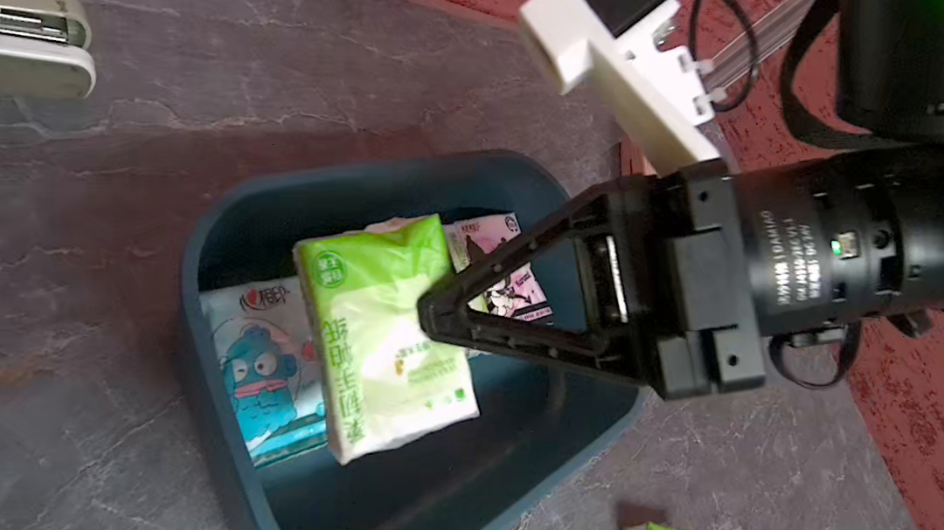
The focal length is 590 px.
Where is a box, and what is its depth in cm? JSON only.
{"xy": [217, 296], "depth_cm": 24.8}
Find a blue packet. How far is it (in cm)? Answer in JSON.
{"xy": [262, 369], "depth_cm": 24.4}
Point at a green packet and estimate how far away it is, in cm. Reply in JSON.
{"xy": [388, 340], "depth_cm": 24.4}
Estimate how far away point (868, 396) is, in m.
0.701
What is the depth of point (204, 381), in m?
0.204
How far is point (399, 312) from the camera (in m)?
0.252
